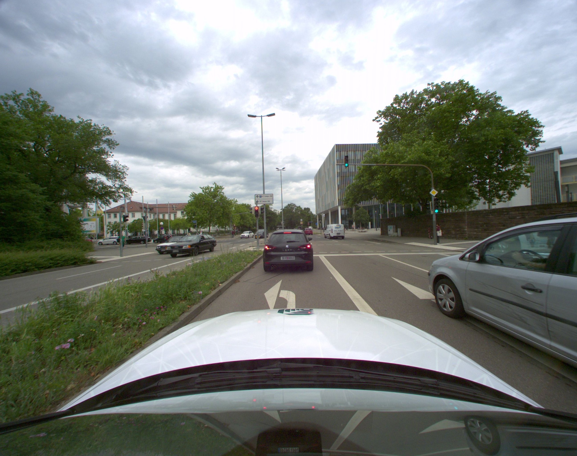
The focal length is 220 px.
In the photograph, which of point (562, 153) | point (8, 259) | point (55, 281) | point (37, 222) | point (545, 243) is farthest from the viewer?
point (562, 153)

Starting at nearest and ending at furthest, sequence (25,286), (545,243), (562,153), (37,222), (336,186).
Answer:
(545,243)
(25,286)
(37,222)
(562,153)
(336,186)

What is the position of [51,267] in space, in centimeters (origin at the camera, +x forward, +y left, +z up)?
(1110, 1241, -204)

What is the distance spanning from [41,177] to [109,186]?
9.78 meters

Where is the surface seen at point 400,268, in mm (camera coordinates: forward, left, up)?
(7485, -3749, -1444)

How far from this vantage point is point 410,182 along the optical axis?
19458mm

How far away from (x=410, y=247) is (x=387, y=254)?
16.7 feet

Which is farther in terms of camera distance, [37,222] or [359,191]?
[359,191]

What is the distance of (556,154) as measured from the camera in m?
36.1

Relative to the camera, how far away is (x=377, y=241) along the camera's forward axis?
21716 mm

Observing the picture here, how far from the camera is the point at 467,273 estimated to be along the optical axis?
3.17 m

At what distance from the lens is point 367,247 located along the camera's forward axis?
15.4m

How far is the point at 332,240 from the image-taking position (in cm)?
2577

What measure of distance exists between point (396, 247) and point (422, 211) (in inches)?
418

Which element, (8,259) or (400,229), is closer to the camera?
(8,259)

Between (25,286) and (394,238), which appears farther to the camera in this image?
(394,238)

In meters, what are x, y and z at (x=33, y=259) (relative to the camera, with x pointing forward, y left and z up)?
(10.29, 12.33, -1.55)

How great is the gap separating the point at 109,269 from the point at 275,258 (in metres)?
8.74

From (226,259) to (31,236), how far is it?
18.6 metres

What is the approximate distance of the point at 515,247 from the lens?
8.54 ft

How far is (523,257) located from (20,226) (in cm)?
2896

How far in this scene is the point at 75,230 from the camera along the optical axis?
19.5 m

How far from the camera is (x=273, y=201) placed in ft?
66.3
